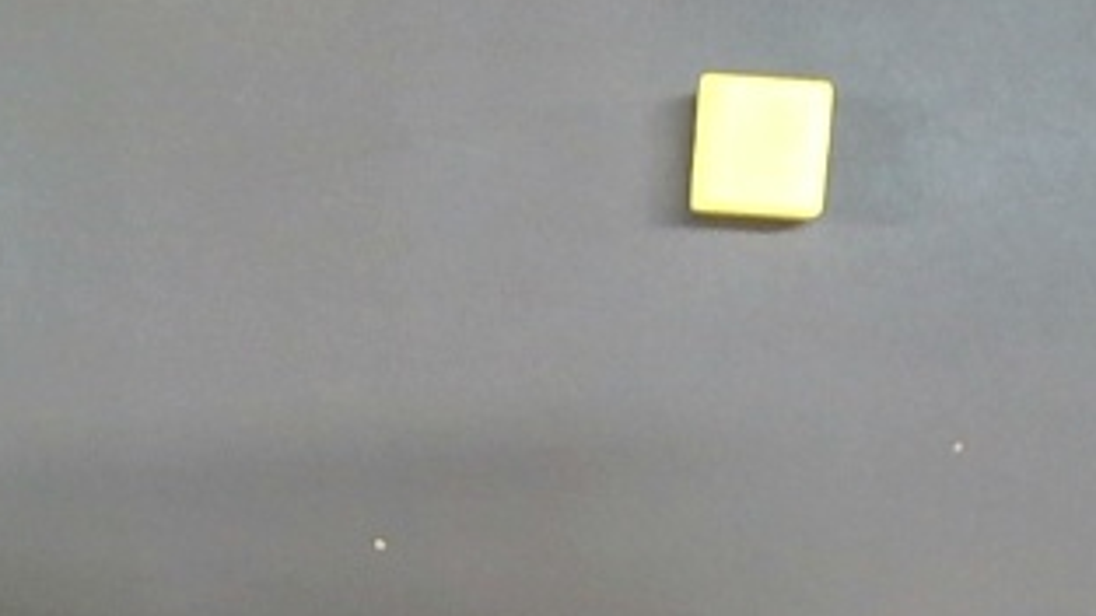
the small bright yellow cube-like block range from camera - 49.7 centimetres.
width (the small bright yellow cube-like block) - 4.9 centimetres.
